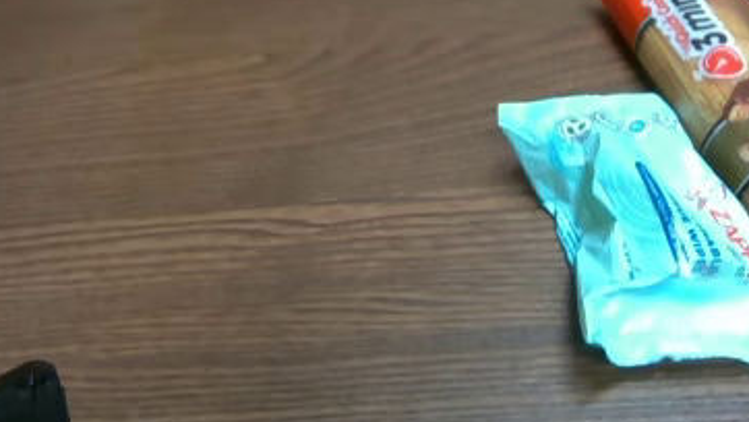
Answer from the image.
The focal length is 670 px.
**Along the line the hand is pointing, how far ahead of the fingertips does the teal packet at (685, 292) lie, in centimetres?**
12.0 cm

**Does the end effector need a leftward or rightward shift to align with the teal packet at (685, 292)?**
right

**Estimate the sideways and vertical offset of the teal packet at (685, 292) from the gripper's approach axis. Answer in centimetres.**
9.8 cm right, then 7.1 cm down

